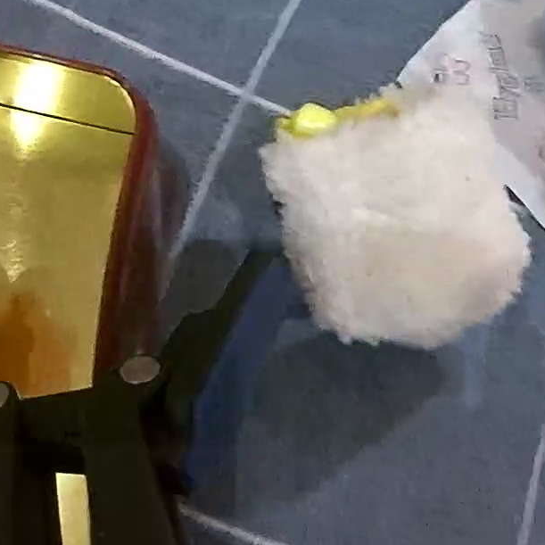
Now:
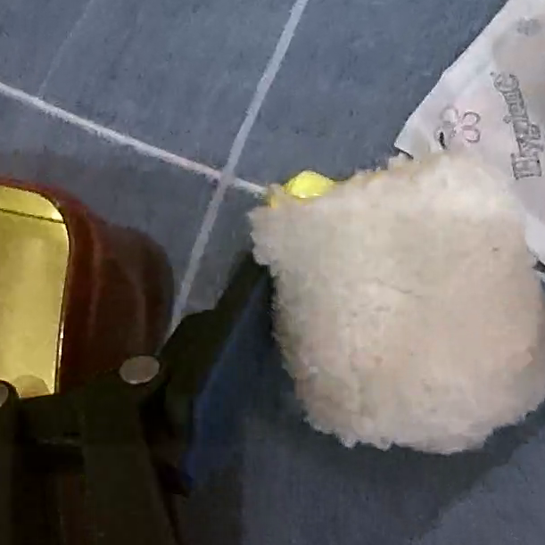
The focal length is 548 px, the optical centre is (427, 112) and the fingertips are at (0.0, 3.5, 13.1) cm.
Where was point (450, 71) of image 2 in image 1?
[445, 26]
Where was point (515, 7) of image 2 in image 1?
out of view
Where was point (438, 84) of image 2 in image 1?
[435, 35]
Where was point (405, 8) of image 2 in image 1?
out of view
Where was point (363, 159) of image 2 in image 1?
[368, 90]
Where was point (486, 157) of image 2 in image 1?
[472, 98]
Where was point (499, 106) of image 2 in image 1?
[484, 59]
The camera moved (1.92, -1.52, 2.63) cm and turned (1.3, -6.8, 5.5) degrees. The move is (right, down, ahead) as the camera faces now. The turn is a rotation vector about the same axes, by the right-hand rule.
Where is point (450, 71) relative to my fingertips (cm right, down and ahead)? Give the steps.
Match in image 1: (445, 26)
Lens distortion: small
Corrected for the turn = (445, 26) rotated by (-1.3, 6.8, -5.5) degrees = (503, 33)
Disparity in x = 503 - 450 = 53 px
Pixels from centre = 503 - 427 = 76 px
Depth = (focal length · move right - pixels from centre · move ahead) / disparity = (548 · 1.92 - 76 · 2.63) / 53 = (1052.16 - 199.88) / 53 = 852.28 / 53 = 16.1 cm
Right of the camera = (x - centre x) · depth / focal length = (450 - 427) · 16.1 / 548 = 0.7 cm
Down from the camera = (y - centre y) · depth / focal length = (71 - 112) · 16.1 / 548 = -1.2 cm
Offset = (right, down, depth) - fingertips = (0.7, -1.2, 16.1) - (0.0, 3.5, 13.1) = (0.7, -4.7, 3.0) cm
Between the fingers? no
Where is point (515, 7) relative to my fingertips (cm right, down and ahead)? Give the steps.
Match in image 1: out of view, so can't triangulate
Depth by eye ≈ 17.2 cm
Right of the camera = (x - centre x) · depth / focal length = (515 - 427) · 17.2 / 548 = 2.8 cm
Down from the camera = (y - centre y) · depth / focal length = (7 - 112) · 17.2 / 548 = -3.3 cm
Offset = (right, down, depth) - fingertips = (2.8, -3.3, 17.2) - (0.0, 3.5, 13.1) = (2.8, -6.8, 4.1) cm
Between the fingers? no
